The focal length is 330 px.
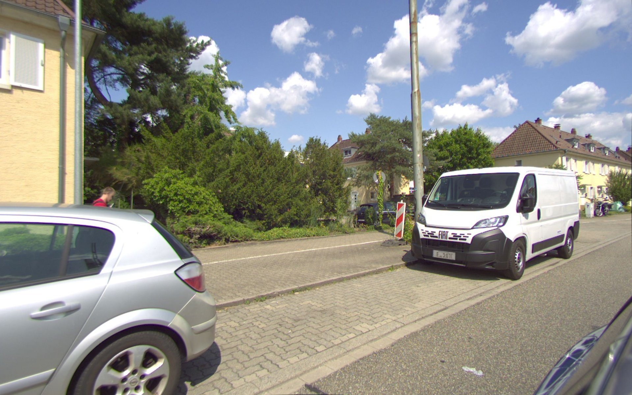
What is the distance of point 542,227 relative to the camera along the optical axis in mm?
6785

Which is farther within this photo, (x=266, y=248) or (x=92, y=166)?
(x=92, y=166)

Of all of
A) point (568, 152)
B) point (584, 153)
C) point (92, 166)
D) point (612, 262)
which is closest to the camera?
point (612, 262)

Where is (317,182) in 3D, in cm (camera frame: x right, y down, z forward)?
(27, -50, 1506)

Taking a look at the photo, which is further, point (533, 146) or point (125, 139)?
point (533, 146)

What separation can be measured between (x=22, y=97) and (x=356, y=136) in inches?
1140

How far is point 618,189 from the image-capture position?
35.8 m

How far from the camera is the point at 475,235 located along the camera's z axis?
592 cm

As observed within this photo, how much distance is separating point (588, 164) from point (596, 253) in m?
37.4

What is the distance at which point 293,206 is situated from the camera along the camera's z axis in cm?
1332

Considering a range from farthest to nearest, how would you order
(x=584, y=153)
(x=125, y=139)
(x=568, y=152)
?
(x=584, y=153) → (x=568, y=152) → (x=125, y=139)

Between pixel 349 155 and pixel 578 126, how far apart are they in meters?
33.0

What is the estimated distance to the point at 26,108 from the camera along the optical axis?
856 cm

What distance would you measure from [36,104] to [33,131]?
0.71m

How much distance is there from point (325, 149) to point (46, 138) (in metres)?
10.3

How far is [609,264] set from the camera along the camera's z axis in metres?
7.27

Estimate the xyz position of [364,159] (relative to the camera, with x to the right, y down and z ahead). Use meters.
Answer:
(6.02, -3.76, 37.51)

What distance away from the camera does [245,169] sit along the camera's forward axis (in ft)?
41.3

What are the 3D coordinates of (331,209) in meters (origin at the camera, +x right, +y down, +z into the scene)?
(0.97, 0.74, 15.70)

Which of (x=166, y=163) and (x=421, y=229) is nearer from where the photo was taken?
(x=421, y=229)

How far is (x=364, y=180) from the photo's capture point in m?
32.3

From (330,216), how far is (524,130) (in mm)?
33418

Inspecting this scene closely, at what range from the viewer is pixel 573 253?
8.26m
